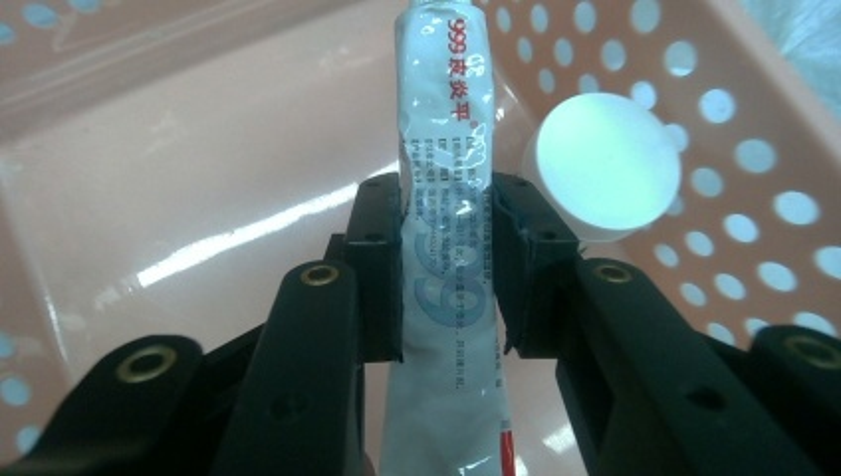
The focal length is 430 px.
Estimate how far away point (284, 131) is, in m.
0.169
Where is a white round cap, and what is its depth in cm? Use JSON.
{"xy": [607, 165], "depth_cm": 11.4}
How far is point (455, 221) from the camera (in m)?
0.096
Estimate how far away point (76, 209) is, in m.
0.156
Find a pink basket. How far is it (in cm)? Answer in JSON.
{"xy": [179, 179], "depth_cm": 16.2}
